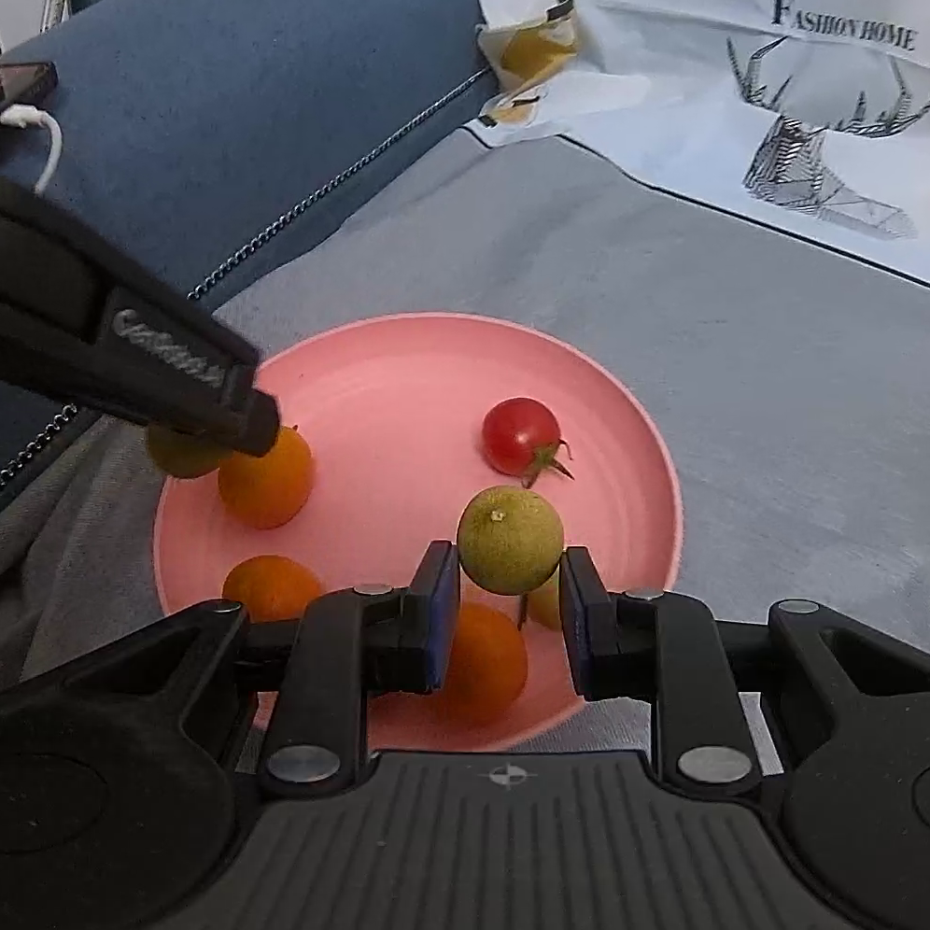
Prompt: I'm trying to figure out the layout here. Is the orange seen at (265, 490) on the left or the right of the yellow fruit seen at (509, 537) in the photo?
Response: left

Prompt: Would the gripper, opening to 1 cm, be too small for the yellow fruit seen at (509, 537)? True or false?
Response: true

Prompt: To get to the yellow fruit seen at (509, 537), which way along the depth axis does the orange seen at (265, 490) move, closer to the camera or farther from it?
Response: closer

